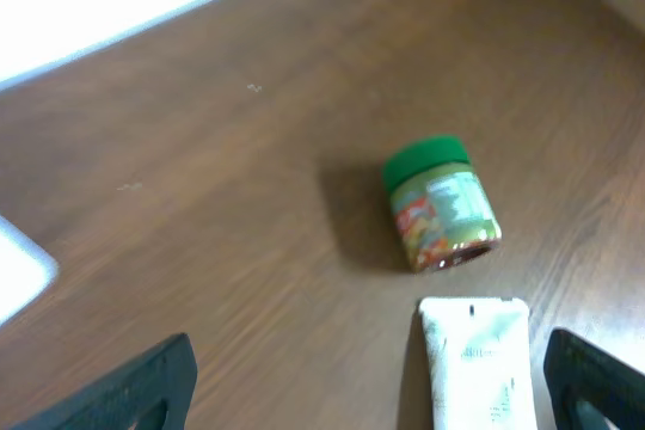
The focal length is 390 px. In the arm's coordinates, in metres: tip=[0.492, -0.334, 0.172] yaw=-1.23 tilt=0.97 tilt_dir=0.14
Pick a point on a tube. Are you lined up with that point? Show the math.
Tube: pixel (475, 326)
Spot straight below the gripper: (293, 391)
Gap right in the image ~ 0.119 m
Gap up in the image ~ 0.043 m
Image right, in the arm's axes = (cos(yaw), sin(yaw)) = (cos(-1.23), sin(-1.23)) = (0.334, -0.942)
Image up, in the arm's axes = (-sin(yaw), cos(yaw)) = (0.942, 0.334)
Move = gap right * image right + gap up * image up = 0.119 * (0.334, -0.942) + 0.043 * (0.942, 0.334) = (0.080, -0.098) m
Goal = tip + move = (0.492, -0.334) + (0.080, -0.098) = (0.572, -0.432) m
Distance to move = sqrt(0.080**2 + (-0.098)**2) = 0.127 m
Lined up (within 0.02 m)? 0.127 >= 0.02, so no
